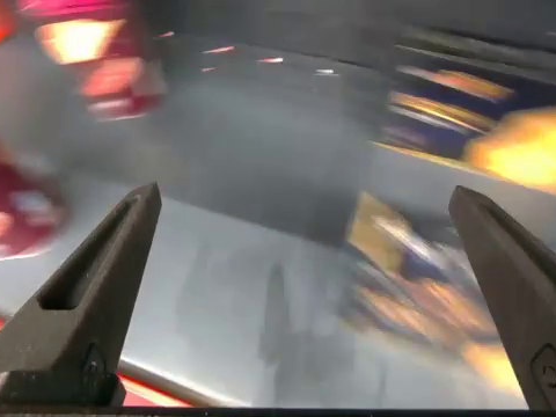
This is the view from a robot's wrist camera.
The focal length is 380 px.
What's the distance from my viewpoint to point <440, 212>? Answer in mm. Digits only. 341
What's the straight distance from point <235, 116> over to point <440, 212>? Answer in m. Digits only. 0.228
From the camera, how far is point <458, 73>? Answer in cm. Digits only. 33.0
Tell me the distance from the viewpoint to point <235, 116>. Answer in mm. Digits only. 409
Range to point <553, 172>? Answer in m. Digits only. 0.360
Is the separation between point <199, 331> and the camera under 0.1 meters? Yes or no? no
